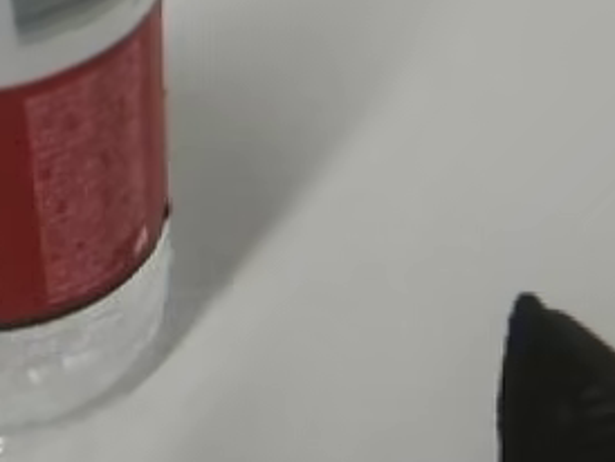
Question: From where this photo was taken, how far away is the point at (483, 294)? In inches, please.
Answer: About 9.5 inches.

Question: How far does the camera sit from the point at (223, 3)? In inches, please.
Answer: About 12.5 inches.

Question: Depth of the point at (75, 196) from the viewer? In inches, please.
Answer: About 6.8 inches.

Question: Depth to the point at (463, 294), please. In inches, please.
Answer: About 9.5 inches.

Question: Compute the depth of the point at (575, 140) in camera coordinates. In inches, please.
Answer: About 11.0 inches.

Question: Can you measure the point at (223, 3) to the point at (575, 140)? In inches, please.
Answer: About 4.2 inches.

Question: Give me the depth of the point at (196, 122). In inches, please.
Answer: About 10.9 inches.

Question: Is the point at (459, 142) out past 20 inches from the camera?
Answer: Nope.

